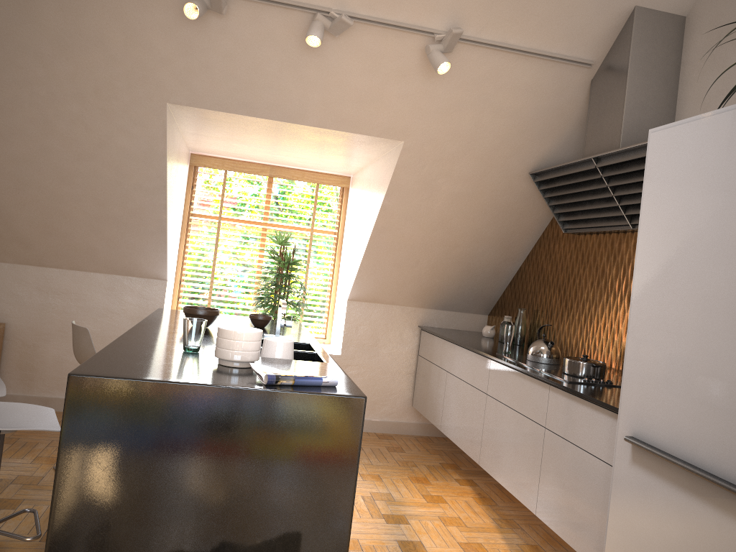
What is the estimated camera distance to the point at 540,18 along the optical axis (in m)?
3.41

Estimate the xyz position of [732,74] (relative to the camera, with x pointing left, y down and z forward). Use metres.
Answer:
(-1.74, -0.83, 3.04)

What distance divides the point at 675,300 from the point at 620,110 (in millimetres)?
1629

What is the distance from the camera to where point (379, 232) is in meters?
4.69

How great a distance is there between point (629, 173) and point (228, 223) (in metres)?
3.52

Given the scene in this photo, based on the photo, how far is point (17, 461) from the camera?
374cm

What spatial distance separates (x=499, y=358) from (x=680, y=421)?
1.81 meters

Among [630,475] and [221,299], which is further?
[221,299]

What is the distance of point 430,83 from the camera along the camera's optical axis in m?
3.70

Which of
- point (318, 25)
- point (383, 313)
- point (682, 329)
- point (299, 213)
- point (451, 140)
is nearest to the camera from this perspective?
point (682, 329)

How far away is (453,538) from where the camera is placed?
3.38 meters

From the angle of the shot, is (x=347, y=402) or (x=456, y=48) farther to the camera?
(x=456, y=48)

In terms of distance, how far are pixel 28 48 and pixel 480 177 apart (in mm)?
2800

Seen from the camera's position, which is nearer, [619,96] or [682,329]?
[682,329]

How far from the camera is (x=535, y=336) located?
4661mm

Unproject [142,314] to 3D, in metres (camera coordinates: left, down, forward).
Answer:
(1.77, 0.51, 5.00)

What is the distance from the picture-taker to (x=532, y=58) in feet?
11.8

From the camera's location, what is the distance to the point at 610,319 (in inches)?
149

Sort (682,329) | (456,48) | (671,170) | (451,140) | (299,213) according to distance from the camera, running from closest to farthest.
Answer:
(682,329) → (671,170) → (456,48) → (451,140) → (299,213)

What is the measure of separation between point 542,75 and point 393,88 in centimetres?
86

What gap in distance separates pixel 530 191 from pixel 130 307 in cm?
316

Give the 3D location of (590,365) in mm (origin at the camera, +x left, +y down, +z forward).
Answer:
(-1151, 603, 3296)

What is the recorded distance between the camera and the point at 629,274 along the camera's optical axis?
3647mm
